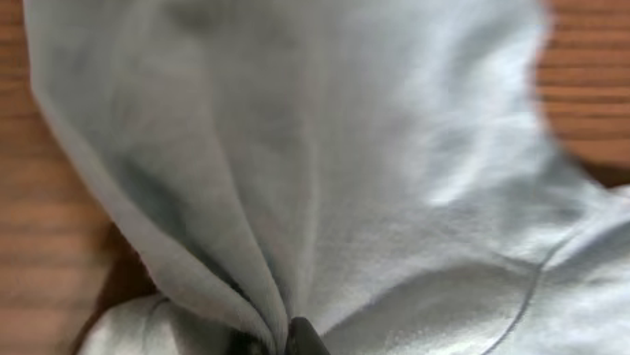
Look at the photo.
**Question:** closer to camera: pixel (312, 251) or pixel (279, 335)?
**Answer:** Pixel (279, 335).

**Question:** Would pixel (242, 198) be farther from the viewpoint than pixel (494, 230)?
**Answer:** No.

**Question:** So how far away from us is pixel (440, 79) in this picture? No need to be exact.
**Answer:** Approximately 16 centimeters.

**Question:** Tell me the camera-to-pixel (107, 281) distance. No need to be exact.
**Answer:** Approximately 13 centimeters.

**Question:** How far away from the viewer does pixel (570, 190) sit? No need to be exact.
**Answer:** Approximately 18 centimeters.

